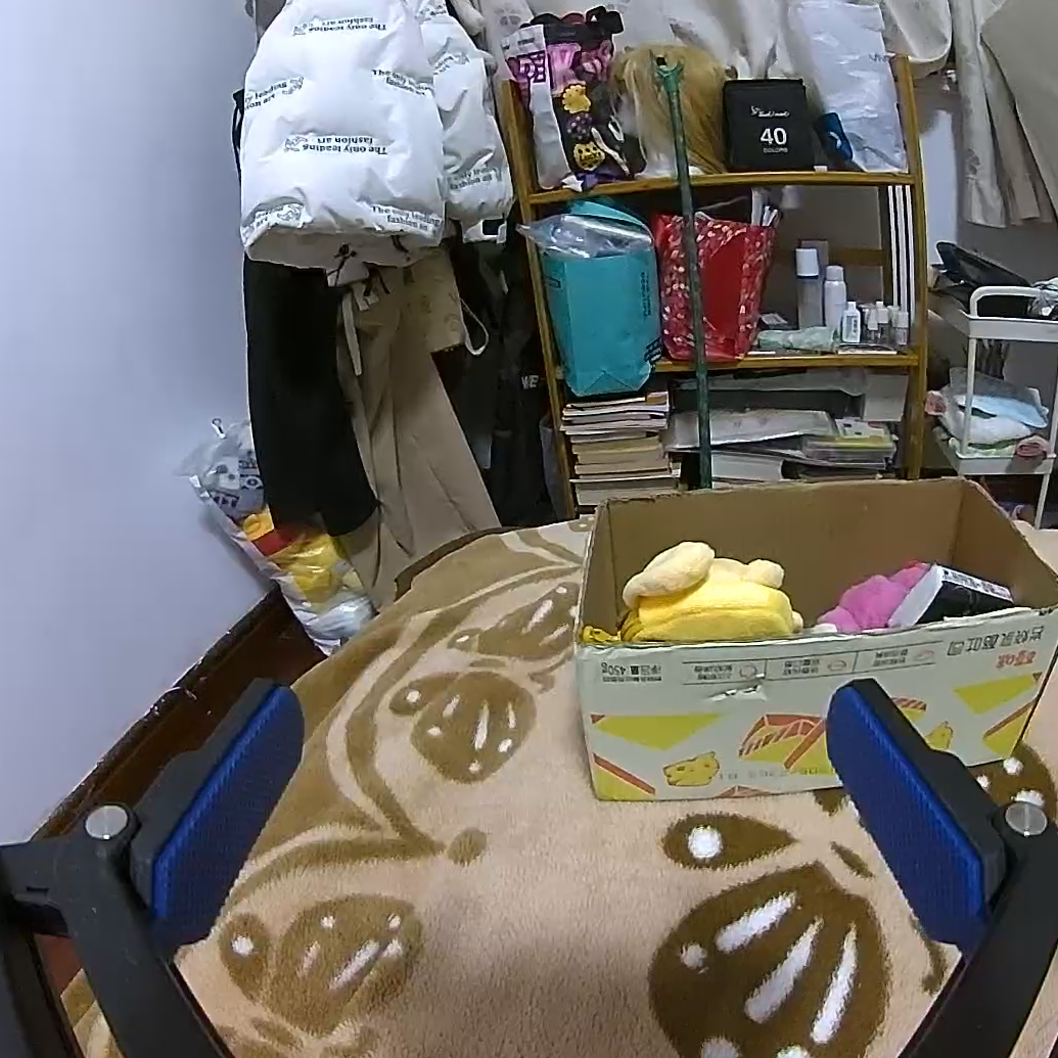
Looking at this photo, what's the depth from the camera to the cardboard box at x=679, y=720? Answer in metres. 0.270m
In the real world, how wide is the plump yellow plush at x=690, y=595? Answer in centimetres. 3.7cm
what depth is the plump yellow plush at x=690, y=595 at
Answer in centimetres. 24.3cm
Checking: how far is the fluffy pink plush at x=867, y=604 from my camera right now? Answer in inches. 12.8in
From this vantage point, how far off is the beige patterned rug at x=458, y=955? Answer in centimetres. 23.8cm
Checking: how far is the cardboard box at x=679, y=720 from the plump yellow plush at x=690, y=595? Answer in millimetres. 68mm
